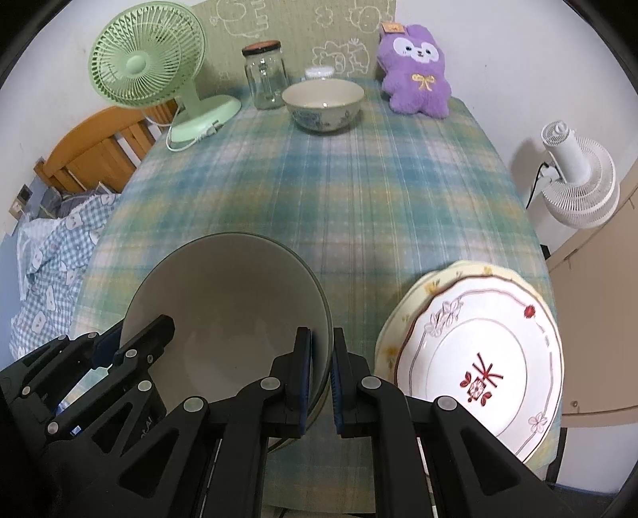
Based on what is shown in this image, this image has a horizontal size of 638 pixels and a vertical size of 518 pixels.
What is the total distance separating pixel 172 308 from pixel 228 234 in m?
0.064

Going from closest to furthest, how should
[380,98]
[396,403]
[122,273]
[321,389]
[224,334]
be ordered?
[396,403] < [321,389] < [224,334] < [122,273] < [380,98]

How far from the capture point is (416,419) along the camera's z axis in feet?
0.210

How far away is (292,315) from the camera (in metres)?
0.134

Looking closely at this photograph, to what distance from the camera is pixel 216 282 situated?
0.148m

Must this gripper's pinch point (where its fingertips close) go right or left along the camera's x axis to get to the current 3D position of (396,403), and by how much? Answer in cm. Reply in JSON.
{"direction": "right", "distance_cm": 2.4}

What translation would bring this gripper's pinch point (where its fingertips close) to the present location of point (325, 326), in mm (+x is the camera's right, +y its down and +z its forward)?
(2, -13, -23)

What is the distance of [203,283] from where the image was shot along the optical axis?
0.147m

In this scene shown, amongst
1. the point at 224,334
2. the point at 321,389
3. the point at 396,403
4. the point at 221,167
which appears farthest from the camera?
the point at 221,167

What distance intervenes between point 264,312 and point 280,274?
3.4 cm

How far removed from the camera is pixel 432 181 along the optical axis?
0.950ft

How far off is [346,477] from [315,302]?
17.7cm

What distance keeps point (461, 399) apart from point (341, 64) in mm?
626

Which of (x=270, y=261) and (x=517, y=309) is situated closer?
(x=270, y=261)

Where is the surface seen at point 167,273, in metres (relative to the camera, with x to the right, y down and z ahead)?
(-0.095, 0.000, 0.134)

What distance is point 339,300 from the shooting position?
234 millimetres

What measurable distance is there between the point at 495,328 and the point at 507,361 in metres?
0.035

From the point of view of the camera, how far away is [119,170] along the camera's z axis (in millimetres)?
637

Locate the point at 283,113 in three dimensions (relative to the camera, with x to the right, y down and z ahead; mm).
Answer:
(-64, -300, 390)

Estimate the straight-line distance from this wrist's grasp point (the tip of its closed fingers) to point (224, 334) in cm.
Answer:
7.1

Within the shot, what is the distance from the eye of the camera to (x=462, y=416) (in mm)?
57

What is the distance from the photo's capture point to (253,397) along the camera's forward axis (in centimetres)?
7.1

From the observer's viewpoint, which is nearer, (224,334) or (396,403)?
(396,403)

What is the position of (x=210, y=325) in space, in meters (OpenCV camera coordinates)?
(-0.073, 0.036, 0.155)

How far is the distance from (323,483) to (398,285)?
20.6 centimetres

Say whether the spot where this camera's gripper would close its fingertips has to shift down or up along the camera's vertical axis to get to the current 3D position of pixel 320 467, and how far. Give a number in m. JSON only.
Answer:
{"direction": "down", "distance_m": 0.137}
